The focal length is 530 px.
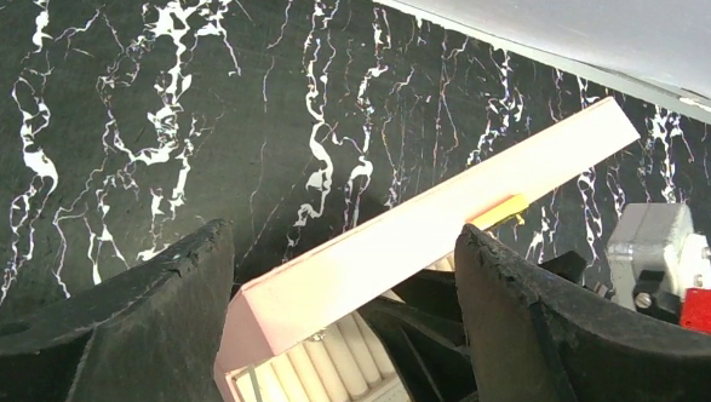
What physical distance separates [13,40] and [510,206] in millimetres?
380

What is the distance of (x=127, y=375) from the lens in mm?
81

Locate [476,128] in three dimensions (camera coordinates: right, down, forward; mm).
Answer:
(128, -77, 553)

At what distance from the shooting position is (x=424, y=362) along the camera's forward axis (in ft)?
0.954

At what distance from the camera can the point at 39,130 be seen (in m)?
0.382

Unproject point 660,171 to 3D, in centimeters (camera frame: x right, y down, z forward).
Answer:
(38.9, -3.8, 66.5)

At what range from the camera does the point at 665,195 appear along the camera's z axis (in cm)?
66.1

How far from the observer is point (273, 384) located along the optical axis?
35.7cm

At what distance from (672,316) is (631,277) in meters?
0.020

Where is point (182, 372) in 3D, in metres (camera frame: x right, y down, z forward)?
(-0.035, 0.034, 0.106)

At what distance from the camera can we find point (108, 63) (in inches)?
16.11

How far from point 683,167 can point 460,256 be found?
0.682m

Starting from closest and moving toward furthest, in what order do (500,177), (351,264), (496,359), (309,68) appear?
(496,359) < (351,264) < (500,177) < (309,68)

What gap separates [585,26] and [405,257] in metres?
0.490

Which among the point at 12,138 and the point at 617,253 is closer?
the point at 617,253

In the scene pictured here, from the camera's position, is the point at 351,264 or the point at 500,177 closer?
the point at 351,264

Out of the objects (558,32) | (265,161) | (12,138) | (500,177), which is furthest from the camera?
(558,32)

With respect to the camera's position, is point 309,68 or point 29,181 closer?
point 29,181

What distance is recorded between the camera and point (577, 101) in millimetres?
624

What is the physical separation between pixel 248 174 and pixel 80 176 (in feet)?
0.421

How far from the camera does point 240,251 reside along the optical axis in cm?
43.1

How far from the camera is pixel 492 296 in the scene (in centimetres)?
11.1

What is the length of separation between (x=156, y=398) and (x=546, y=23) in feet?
1.948
